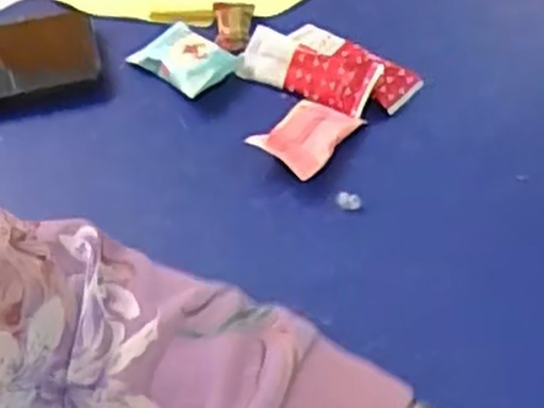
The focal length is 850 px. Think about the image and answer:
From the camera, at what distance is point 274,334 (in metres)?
0.324

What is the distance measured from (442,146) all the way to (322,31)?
0.110 m

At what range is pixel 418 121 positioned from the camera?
526 millimetres

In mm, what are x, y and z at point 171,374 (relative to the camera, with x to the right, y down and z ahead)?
(-38, 64, 316)

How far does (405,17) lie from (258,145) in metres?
0.161

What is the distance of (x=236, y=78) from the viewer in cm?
53.9

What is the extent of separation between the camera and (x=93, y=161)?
0.503m

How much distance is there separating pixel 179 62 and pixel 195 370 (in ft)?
0.892

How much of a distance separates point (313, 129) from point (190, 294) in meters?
0.191

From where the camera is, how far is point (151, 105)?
0.531 metres

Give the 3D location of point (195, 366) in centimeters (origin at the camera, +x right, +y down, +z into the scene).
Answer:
(-2.9, 6.1, 31.7)

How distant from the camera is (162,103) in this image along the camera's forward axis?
53.3 cm

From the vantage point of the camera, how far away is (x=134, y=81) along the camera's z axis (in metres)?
0.551

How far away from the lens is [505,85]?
0.547 metres

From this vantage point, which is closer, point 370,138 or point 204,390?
point 204,390

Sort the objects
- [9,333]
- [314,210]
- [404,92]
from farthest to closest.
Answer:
[404,92], [314,210], [9,333]

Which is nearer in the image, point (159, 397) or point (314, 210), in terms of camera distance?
point (159, 397)

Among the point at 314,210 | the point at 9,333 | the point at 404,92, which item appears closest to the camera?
the point at 9,333

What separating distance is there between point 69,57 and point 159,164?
13.9 cm

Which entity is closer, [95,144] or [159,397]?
[159,397]

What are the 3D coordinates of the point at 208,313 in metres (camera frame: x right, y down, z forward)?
(-0.025, 0.043, 0.328)

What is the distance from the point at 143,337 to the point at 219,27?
0.303 meters

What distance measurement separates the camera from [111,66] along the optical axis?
0.551 metres
